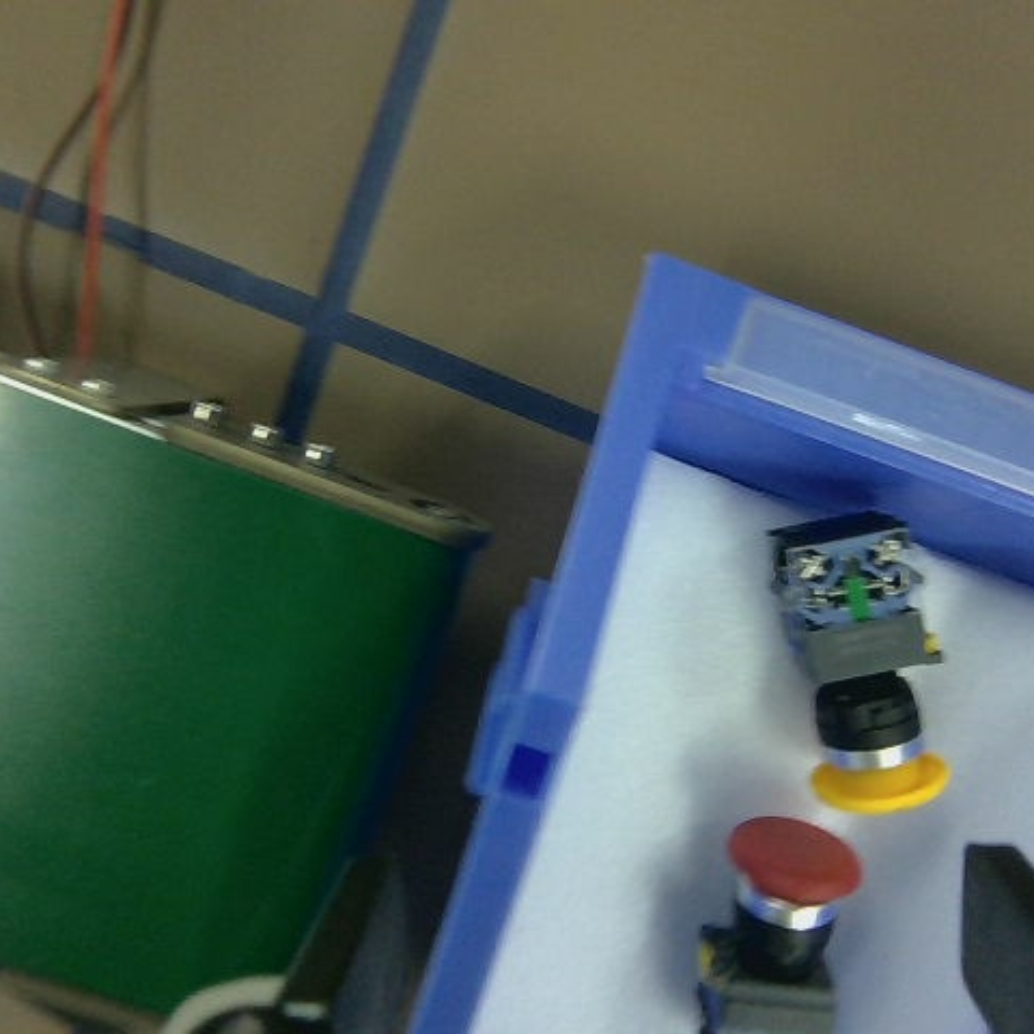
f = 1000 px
Width of the red button at 793,860 please. Give it in centimeters. Roughly is fine. Return JSON.
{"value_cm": 4}
I want to know how far the yellow button at 877,783 is from the camera. Give it in centimeters. Roughly is fine. Return JSON.
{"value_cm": 29}
Say the depth of the red button at 793,860. Give it in centimeters. Roughly is fine. Return JSON.
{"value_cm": 28}
So how far is the yellow button at 877,783 from the red button at 793,860? Give it in centimeters. Roughly is fine. Return JSON.
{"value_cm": 3}
